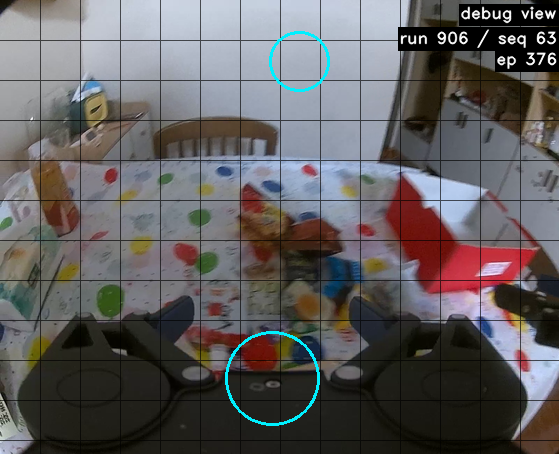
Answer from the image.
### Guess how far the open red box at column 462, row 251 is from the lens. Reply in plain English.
Relative to the camera, the open red box at column 462, row 251 sits at a depth of 29.4 cm.

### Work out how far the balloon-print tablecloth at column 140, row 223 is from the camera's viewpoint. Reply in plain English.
The camera's distance to the balloon-print tablecloth at column 140, row 223 comes out to 42.6 cm.

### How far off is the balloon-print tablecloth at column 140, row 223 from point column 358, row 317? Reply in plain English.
The actual distance between point column 358, row 317 and the balloon-print tablecloth at column 140, row 223 is close to 41.9 cm.

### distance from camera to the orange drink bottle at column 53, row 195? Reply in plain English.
The orange drink bottle at column 53, row 195 has a depth from the camera of 33.6 cm.

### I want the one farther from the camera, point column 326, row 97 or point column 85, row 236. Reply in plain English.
For point column 326, row 97 versus point column 85, row 236, the deeper object is point column 326, row 97.

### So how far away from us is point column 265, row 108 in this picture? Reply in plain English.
Looking through the camera, point column 265, row 108 is about 117.0 cm away.

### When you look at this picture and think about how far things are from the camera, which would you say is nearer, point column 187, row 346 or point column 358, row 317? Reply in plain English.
Comparing point column 187, row 346 with point column 358, row 317, the nearer to the camera is point column 358, row 317.

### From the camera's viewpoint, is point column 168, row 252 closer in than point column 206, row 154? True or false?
true

